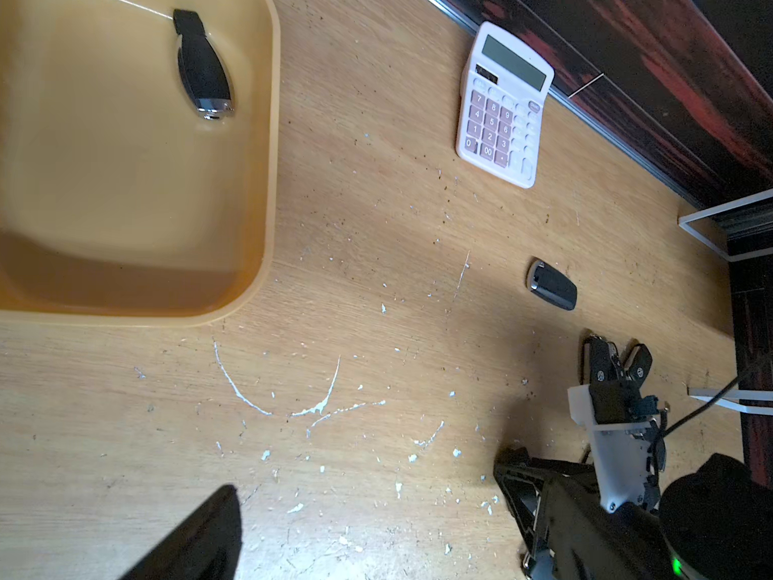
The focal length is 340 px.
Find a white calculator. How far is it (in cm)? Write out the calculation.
Pixel: (508, 74)
Edge pixels: (491, 173), (515, 37)
Size in pixels = √((515 - 491)² + (173 - 37)²) = 138 px
Actual size ≈ 15.8 cm
Depth = focal length · actual size / size in pixels = 340 · 15.8 / 138 = 38.9 cm
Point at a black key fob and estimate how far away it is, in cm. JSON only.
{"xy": [549, 283], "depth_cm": 41.7}
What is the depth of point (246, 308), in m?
0.270
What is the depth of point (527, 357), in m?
0.404
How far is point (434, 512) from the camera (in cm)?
32.1
